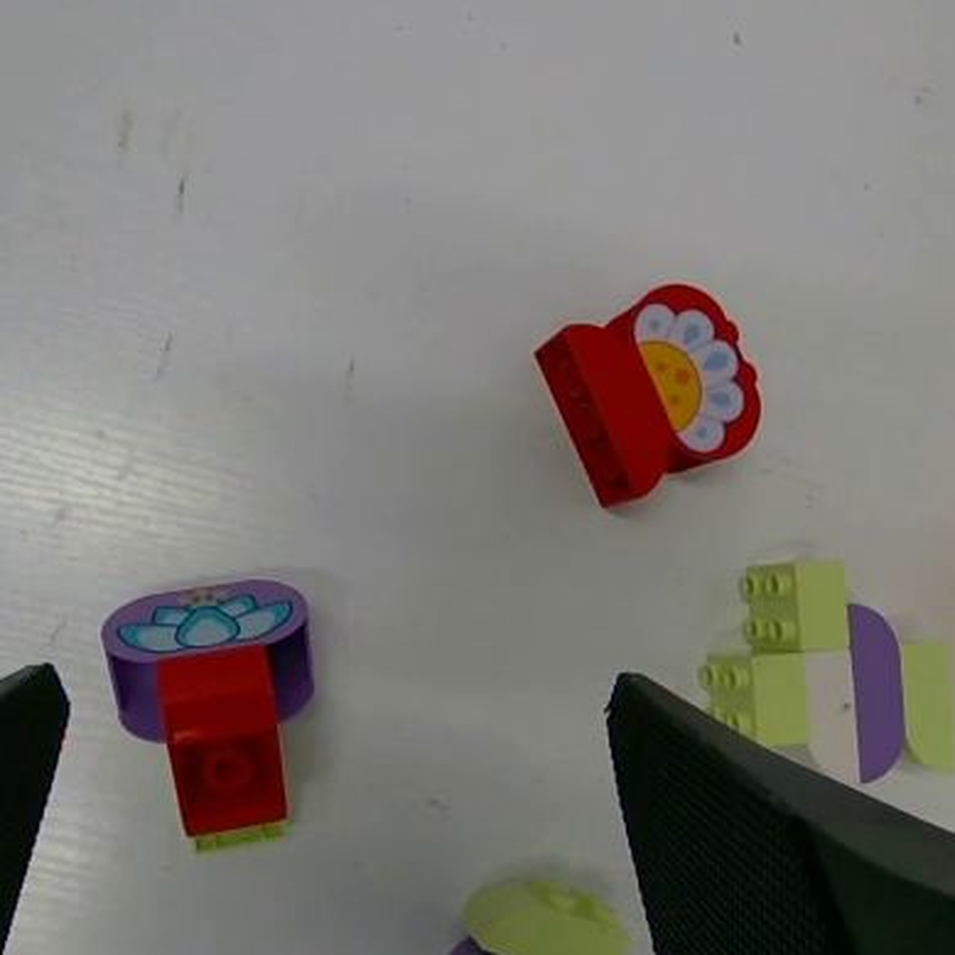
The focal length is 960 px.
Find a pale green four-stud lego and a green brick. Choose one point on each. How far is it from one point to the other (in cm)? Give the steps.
Pale green four-stud lego: at (556, 929), depth ≈ 31.4 cm
Green brick: at (796, 602), depth ≈ 33.3 cm
Offset in the image plane ≈ 13.8 cm
Depth offset = 33.3 − 31.4 = 1.9 cm
Distance = √(offset in the image plane² + depth offset²) = √(13.8² + 1.9²) = 13.9 cm
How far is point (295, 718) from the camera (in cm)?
33.5
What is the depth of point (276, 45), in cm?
34.5
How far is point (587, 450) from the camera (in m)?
0.348
